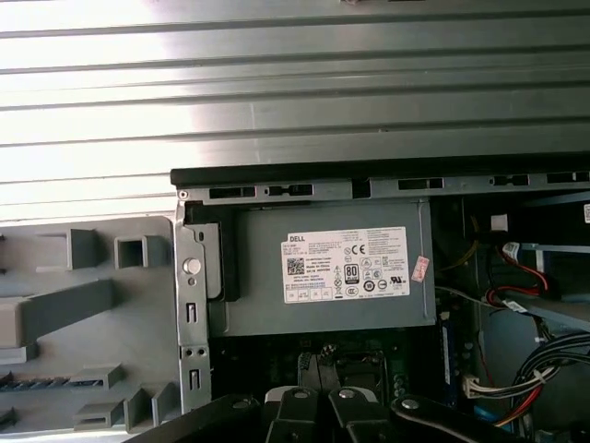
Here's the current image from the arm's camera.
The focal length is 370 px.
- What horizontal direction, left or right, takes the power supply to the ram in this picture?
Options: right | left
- left
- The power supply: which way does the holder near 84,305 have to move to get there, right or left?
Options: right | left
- right
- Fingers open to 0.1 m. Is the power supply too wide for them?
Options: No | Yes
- No
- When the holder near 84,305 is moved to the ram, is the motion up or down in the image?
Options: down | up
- down
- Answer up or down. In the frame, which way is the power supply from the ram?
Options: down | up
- up
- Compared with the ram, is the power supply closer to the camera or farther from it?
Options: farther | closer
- closer
